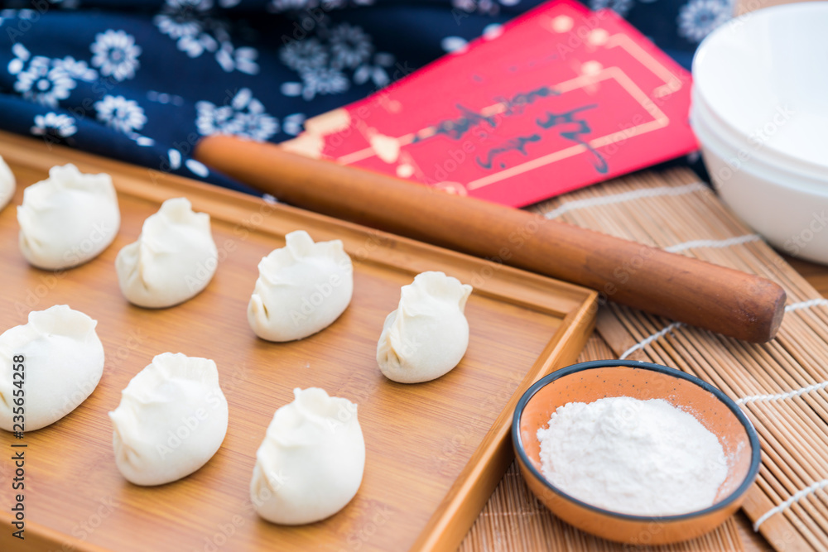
the dumpling at (308,460) how wide
Reply in plain English.
Close to 3.7 cm.
Which is nearer in depth, the wooden rolling pin at (510,238) or the dumpling at (308,460)? Reply in plain English.
It looks like the dumpling is nearer.
Give me the range from the camera to the pile of white flour at (632,456). Reply in plain English.
39.7 cm, roughly.
What does the terracotta bowl at (636,388) measure across? Reply in plain English.
That'd be about 9.2 cm.
I need the width of the wooden rolling pin at (510,238). Reply in plain English.
roughly 2.5 cm
